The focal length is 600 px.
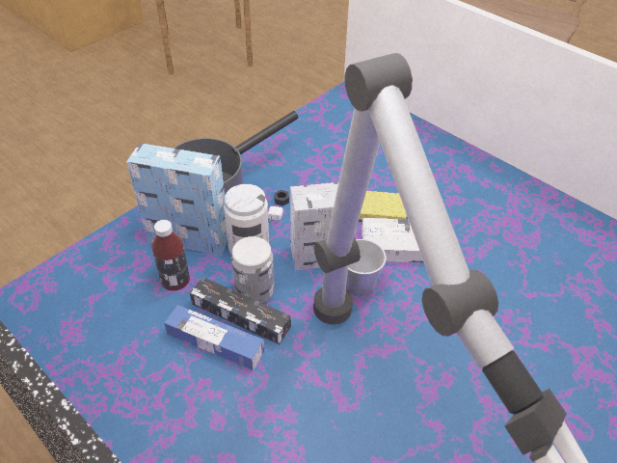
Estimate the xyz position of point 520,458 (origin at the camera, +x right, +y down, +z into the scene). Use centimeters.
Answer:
(33.9, 36.4, 96.1)

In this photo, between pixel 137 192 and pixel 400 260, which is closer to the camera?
pixel 137 192

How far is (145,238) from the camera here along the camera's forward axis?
50.15 inches

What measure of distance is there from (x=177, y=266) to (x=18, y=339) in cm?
31.3

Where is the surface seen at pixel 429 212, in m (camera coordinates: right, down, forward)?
(0.134, -0.021, 0.662)

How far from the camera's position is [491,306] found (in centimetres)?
64.3

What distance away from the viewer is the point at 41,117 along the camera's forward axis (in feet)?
8.58

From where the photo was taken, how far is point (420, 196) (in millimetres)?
667

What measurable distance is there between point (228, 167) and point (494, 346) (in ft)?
2.96

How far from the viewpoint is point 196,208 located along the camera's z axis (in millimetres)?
1153

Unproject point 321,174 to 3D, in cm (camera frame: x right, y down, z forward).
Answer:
(3.1, -13.6, 142.4)

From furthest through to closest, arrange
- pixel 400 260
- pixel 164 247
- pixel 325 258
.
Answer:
pixel 400 260, pixel 164 247, pixel 325 258

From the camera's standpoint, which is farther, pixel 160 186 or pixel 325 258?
pixel 160 186

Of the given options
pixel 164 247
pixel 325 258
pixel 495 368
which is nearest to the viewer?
pixel 495 368

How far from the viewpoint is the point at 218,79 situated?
2838 mm

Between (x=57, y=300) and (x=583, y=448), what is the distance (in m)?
0.97

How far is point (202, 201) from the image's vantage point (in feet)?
3.72

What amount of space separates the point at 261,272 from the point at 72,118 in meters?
1.88

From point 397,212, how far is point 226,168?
1.359ft

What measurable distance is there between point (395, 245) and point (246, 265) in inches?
12.84

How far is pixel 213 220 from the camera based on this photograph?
116.6 cm

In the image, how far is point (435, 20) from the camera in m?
1.39
